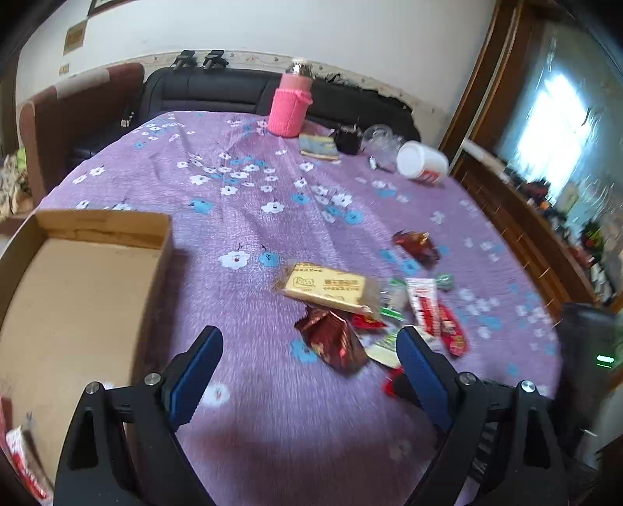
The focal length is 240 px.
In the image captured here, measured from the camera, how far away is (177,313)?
16.4 centimetres

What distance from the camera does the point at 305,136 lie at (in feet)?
1.609

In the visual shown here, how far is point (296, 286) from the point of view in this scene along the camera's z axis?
0.203 meters

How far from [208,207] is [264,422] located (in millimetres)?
223

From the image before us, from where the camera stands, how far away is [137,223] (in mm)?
173

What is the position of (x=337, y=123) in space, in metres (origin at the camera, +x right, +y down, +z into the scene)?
(0.171, -0.843, 1.286)

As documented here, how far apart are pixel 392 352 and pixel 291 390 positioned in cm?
8.6

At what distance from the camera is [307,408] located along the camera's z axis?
5.68 inches

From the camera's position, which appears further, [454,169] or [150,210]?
[454,169]

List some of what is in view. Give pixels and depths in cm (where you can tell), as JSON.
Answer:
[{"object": "dark red pouch", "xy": [333, 341], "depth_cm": 15.9}, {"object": "black sofa", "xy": [218, 90], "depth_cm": 105.2}, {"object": "shallow cardboard box", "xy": [78, 295]}, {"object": "red-white packet", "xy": [19, 459]}]

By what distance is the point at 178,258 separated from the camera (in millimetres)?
199

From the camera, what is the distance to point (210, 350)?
9.5cm

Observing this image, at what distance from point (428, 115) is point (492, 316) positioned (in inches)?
70.88

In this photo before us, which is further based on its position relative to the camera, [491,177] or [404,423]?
[491,177]

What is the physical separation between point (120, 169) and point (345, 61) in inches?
62.28

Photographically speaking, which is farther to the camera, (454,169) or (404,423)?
(454,169)

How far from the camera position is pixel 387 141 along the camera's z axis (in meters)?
0.496

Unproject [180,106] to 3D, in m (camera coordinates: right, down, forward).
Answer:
(-0.774, -0.934, 1.056)
